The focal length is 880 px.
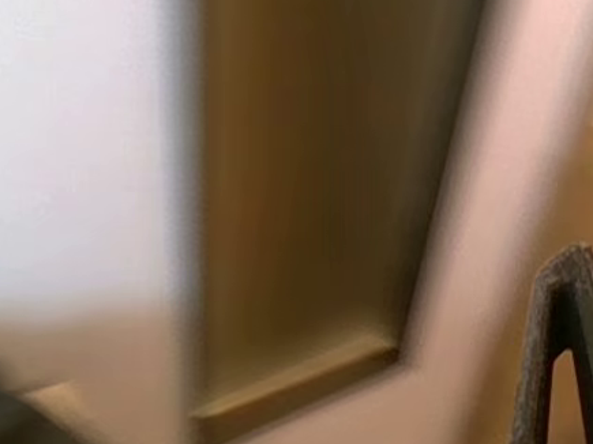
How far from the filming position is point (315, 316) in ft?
3.08

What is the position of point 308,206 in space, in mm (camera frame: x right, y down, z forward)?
(15, -13, 808)

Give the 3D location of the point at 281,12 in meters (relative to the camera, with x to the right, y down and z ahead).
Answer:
(-0.006, -0.145, 0.648)

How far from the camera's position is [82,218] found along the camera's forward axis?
68.1 cm

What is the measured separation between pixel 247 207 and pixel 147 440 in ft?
1.00

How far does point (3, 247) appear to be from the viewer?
66.2 cm

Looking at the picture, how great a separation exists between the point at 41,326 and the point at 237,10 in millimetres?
294

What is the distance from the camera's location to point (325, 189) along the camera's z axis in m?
0.81

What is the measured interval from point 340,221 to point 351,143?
0.10m

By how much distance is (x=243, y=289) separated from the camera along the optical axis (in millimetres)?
835

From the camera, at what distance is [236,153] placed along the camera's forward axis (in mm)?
714

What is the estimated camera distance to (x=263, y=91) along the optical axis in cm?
68.8

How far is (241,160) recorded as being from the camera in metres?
0.72

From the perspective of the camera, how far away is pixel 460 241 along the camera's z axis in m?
1.00

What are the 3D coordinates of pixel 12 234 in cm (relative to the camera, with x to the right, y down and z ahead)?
(-19.0, 1.1, 65.8)
